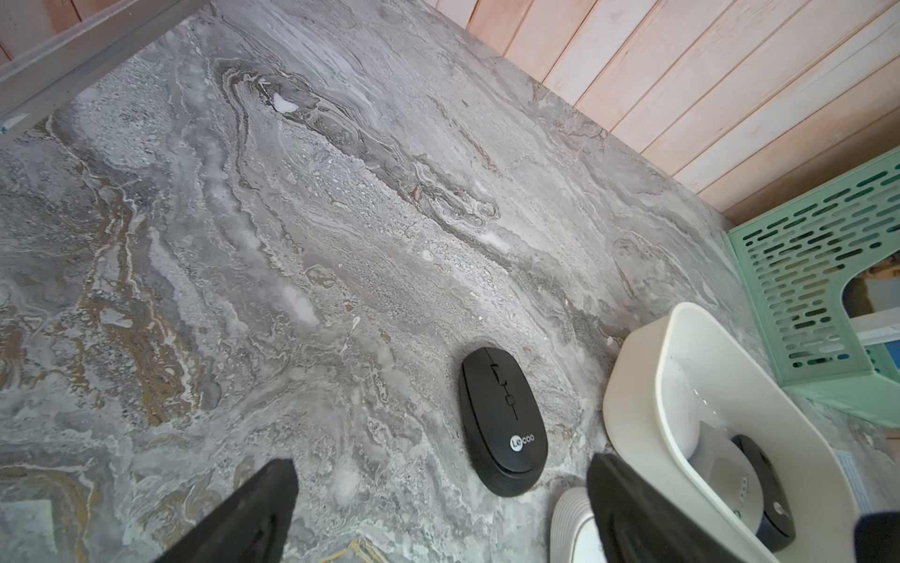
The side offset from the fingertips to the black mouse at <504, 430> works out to four centimetres to the right.
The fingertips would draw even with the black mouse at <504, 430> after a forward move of nine centimetres.
